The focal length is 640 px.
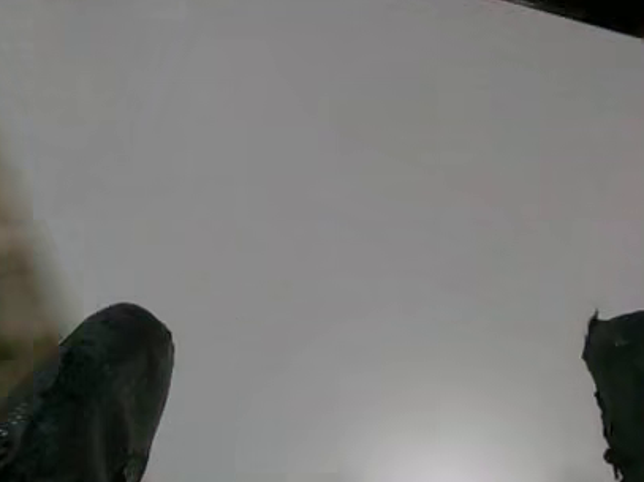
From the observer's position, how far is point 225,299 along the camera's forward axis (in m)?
0.288

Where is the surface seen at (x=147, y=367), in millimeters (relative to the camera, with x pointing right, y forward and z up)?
(-25, 90, -18)

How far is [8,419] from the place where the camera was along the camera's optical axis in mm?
66

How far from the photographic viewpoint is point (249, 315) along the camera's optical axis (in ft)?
0.907

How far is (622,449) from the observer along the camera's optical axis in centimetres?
9.0

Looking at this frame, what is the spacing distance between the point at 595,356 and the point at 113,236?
0.291 metres

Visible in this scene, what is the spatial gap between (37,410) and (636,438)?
2.99 inches

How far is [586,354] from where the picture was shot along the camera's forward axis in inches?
3.92

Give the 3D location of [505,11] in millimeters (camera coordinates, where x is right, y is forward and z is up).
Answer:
(243, 865, 303)

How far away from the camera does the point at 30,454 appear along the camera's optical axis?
0.063 metres

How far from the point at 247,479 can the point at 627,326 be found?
143 mm

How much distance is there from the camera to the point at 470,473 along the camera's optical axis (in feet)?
0.645

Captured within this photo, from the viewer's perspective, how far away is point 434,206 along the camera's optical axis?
36.2 centimetres

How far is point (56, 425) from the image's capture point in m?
0.067

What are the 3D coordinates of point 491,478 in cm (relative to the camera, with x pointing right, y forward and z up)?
(5.3, 19.5, -7.4)
